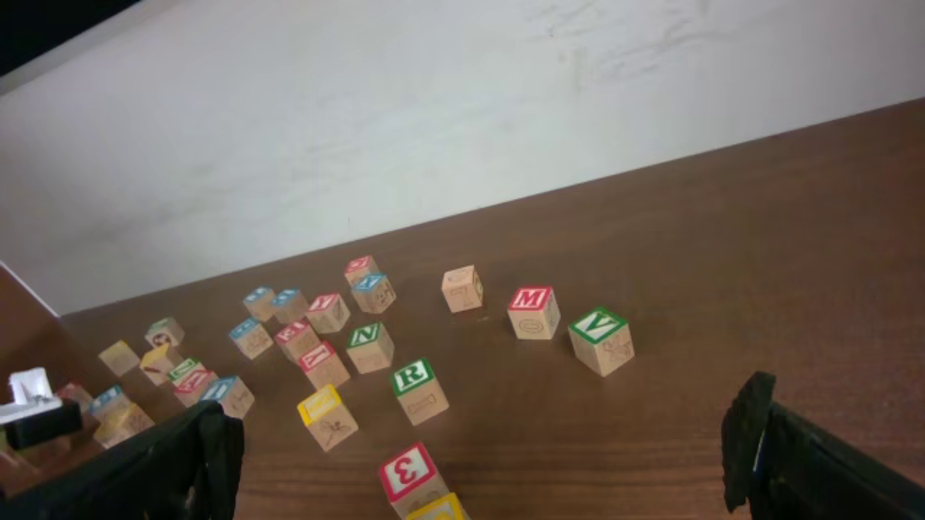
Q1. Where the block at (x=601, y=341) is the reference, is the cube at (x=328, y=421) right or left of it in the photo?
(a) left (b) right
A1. a

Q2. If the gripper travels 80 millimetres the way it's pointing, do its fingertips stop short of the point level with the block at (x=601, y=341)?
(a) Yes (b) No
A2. a

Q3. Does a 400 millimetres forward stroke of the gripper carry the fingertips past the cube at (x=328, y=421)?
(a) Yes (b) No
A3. a

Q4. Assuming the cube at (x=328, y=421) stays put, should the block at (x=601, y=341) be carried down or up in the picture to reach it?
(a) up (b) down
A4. b

